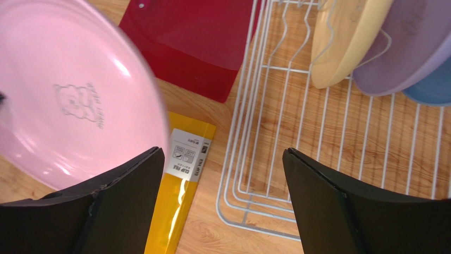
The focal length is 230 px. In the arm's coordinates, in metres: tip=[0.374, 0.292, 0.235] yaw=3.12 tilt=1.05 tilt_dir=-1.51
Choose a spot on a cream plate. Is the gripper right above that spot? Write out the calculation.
Cream plate: at (344, 37)
Going straight down, the gripper lands at: (243, 158)
Gap right in the picture: about 0.109 m
Gap up in the picture: about 0.110 m
Picture right, in the arm's axes = (cos(yaw), sin(yaw)) = (cos(3.12), sin(3.12)) = (-1.000, 0.022)
Picture up, in the arm's axes = (-sin(yaw), cos(yaw)) = (-0.022, -1.000)
Move = gap right * picture right + gap up * picture up = 0.109 * (-1.000, 0.022) + 0.110 * (-0.022, -1.000) = (-0.111, -0.108) m
New position = tip + move = (0.374, 0.292) + (-0.111, -0.108) = (0.263, 0.184) m
Length of the move = sqrt((-0.111)^2 + (-0.108)^2) = 0.155 m
Lined up (within 0.02 m)? 0.155 >= 0.02, so no
